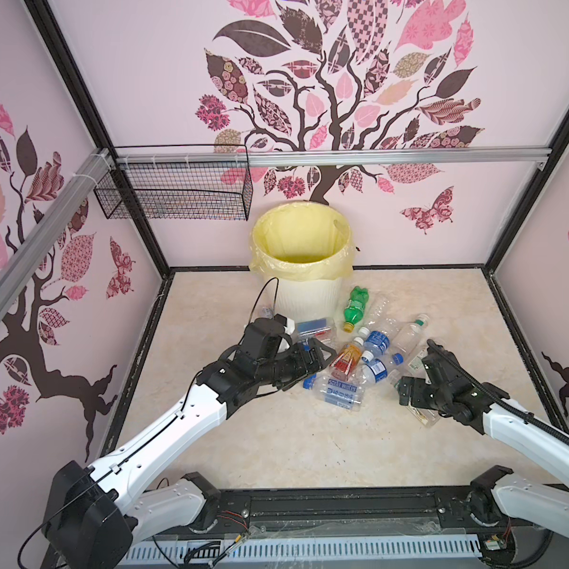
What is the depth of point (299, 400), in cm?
92.3
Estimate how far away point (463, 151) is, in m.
0.954
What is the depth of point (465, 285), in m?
1.223
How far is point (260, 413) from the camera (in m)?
0.901
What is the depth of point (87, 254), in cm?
85.2
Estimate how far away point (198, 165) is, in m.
0.930
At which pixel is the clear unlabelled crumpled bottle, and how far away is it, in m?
(378, 313), 1.047 m
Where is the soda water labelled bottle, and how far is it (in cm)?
(342, 394), 87.4 cm
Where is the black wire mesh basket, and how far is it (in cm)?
(113, 208), 90.0 cm
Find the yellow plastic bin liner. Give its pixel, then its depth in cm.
(293, 241), 107.9 cm
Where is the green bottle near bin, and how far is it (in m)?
(358, 298), 1.093 m
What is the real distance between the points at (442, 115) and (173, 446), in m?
0.951
